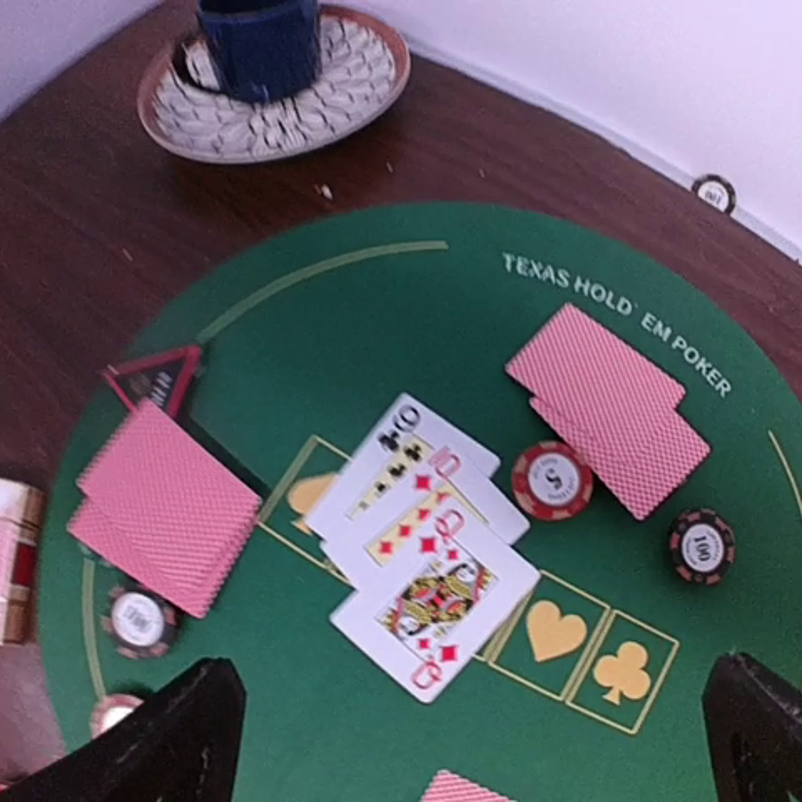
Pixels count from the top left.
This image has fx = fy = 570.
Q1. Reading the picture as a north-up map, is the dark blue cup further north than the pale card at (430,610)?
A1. Yes

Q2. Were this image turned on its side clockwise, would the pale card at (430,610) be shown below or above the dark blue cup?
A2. Below

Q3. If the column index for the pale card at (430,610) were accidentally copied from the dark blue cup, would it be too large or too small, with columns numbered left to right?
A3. Too small

